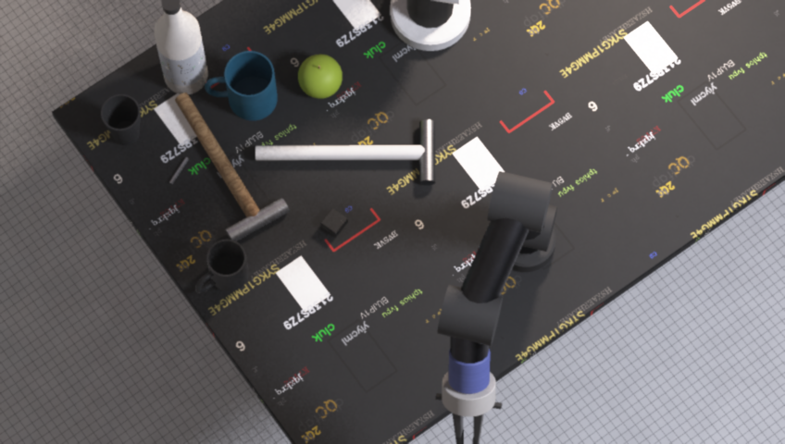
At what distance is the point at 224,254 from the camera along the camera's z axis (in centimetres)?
457.0

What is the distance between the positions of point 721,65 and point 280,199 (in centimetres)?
79.7

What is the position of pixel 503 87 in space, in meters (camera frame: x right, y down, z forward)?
(0.190, -0.232, 4.681)

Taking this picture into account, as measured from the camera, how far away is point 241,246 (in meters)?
4.504

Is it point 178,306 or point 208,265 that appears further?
point 178,306

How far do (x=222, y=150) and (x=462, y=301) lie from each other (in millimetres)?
732

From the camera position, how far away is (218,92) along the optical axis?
15.247 ft

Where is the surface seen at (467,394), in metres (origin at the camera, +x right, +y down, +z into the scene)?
(0.115, 0.263, 4.151)

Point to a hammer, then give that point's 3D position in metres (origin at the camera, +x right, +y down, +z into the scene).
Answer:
(365,153), at (-0.046, -0.117, 4.616)

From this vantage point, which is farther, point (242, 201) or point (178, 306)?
point (178, 306)

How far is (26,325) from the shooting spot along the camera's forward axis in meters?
5.246

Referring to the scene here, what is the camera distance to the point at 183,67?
179.88 inches

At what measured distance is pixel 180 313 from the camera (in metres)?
5.251

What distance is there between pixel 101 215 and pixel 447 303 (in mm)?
1422

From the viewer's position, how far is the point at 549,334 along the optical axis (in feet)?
14.860

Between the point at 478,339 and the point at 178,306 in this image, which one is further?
the point at 178,306

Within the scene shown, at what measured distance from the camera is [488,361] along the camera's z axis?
4132 millimetres

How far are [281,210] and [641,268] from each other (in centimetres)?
61.2
